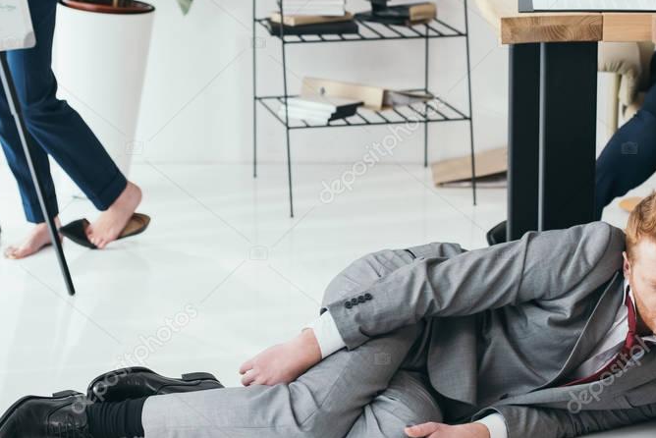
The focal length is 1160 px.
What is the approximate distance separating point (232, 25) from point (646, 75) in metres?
1.43

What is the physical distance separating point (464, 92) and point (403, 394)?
198cm

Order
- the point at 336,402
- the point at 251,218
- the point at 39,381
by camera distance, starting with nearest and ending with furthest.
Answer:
the point at 336,402 → the point at 39,381 → the point at 251,218

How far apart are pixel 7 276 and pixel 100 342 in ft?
1.68

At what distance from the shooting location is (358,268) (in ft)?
6.60

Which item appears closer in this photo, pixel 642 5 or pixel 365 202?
pixel 642 5

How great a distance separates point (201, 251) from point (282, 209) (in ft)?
1.31

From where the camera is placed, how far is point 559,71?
6.77 ft

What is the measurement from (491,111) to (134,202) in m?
1.29

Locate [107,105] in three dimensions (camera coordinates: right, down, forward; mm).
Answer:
(-627, -323, 3293)

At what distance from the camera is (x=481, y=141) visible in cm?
376

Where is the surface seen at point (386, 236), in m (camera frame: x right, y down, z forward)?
(0.15, 0.05, 3.06)

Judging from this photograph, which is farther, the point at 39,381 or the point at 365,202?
the point at 365,202

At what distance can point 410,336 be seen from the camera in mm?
1927

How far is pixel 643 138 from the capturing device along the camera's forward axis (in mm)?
2542

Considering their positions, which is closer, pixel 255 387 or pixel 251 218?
pixel 255 387

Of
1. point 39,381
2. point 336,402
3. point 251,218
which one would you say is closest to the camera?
point 336,402

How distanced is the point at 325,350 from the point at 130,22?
5.45 ft

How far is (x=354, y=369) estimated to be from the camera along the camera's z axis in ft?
6.10

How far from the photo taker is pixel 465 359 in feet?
6.34

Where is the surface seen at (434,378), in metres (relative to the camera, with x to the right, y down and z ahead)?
(0.18, 0.27, 1.94)

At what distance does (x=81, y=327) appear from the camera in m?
2.51

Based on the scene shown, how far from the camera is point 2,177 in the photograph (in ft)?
11.8
